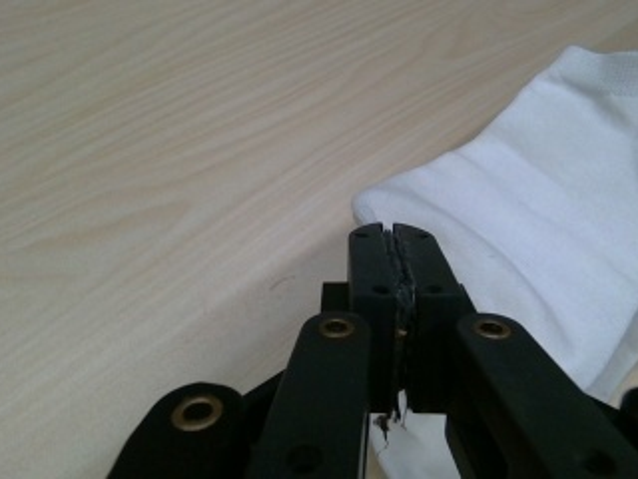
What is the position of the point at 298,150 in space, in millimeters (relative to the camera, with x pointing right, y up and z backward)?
(-11, 47, -231)

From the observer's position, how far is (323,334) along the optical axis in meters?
0.070

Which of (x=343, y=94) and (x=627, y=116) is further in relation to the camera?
(x=343, y=94)

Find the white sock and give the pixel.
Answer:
(567,200)

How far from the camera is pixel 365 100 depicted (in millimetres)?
256

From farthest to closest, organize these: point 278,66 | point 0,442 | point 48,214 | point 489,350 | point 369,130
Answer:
point 278,66 → point 369,130 → point 48,214 → point 0,442 → point 489,350

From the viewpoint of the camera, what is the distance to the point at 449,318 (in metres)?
0.077

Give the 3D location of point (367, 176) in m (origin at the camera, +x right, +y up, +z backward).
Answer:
(0.026, 0.033, -0.225)

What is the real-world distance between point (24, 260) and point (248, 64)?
0.159 meters

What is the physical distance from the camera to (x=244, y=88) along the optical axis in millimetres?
253

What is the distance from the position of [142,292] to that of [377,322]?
133 mm

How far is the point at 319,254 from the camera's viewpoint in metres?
0.198

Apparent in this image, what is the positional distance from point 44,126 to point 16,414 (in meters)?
0.140

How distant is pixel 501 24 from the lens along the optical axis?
1.029ft

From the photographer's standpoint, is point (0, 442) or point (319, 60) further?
point (319, 60)

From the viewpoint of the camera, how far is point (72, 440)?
6.01 inches

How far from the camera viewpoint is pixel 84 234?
195 mm

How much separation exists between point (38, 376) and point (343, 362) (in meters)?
0.148
